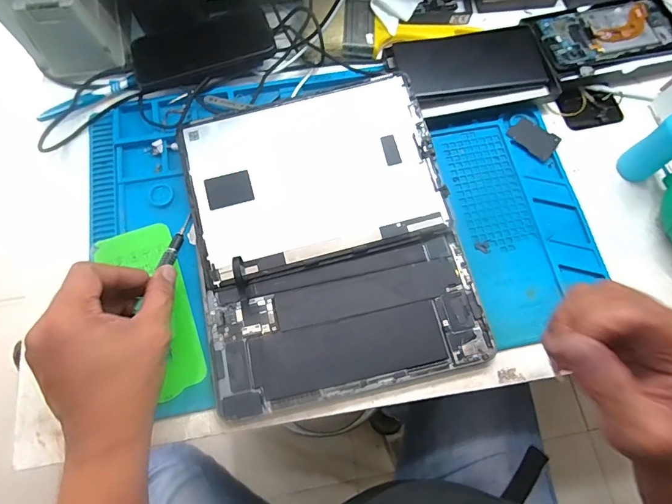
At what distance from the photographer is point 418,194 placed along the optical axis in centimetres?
39.0

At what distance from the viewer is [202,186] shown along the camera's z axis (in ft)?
1.270

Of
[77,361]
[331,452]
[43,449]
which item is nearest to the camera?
[77,361]

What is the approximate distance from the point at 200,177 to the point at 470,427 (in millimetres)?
427

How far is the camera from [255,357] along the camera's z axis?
13.82 inches

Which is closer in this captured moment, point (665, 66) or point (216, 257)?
point (216, 257)

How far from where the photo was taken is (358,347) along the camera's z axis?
14.17 inches

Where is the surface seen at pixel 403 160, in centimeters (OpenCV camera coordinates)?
(6.6, -9.1, 39.8)

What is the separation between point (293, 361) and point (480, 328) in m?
0.170

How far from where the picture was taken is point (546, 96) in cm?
44.7

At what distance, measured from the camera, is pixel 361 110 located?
404 mm

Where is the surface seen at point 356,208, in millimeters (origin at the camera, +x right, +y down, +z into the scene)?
(19, -42, 381)

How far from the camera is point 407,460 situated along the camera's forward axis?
0.547 meters

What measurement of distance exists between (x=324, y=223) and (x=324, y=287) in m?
0.061

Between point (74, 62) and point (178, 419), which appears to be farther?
point (74, 62)

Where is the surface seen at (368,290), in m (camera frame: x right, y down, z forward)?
(0.030, 0.036, 0.373)

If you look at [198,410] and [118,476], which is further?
[198,410]

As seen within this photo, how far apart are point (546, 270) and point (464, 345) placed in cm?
11.4

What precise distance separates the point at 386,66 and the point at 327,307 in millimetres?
272

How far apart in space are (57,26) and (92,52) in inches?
1.38

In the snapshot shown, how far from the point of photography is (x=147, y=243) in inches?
15.09

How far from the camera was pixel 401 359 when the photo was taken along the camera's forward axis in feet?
1.167

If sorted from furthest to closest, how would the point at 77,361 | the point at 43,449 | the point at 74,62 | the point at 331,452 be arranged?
the point at 331,452 > the point at 74,62 > the point at 43,449 > the point at 77,361
